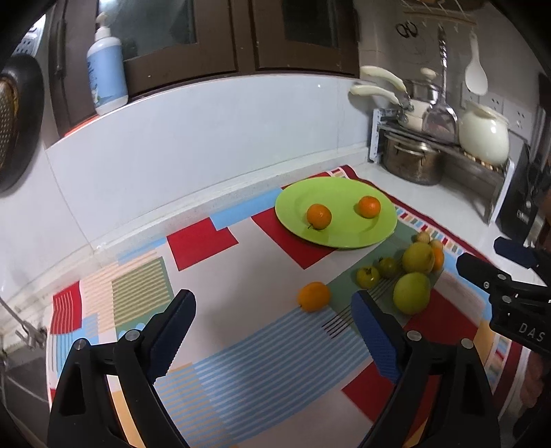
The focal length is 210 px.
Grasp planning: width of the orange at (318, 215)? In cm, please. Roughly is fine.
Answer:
4
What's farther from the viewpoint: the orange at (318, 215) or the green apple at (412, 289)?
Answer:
orange
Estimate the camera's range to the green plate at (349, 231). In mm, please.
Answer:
328
